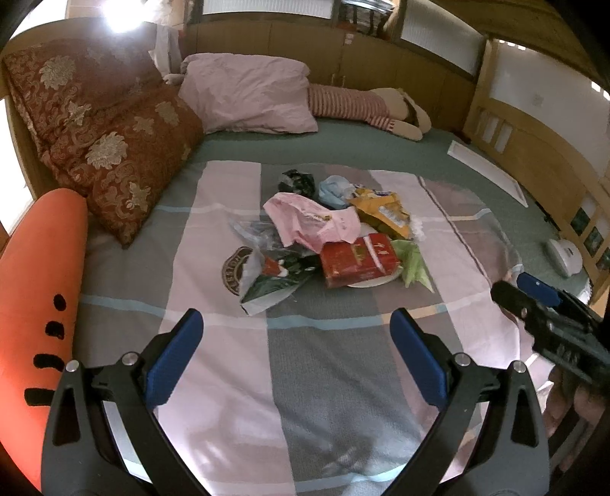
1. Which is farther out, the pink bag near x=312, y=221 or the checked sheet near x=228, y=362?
The pink bag.
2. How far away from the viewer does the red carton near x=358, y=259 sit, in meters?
0.28 meters.
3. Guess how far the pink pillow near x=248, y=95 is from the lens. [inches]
25 inches.
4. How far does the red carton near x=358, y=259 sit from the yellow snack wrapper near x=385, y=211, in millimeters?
84 millimeters.
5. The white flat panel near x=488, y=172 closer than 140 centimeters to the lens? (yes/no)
Yes.
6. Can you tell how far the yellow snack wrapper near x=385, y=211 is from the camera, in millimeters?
304 millimeters.
